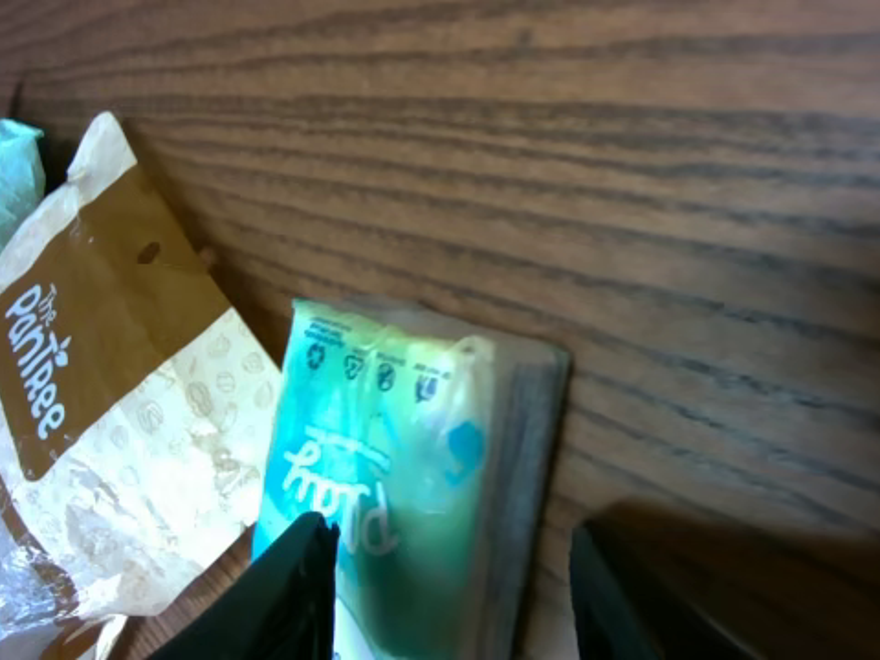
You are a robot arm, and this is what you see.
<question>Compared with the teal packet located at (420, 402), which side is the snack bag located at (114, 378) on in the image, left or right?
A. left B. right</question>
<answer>A</answer>
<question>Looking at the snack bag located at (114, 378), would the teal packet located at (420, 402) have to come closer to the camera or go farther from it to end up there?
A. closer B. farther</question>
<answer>B</answer>
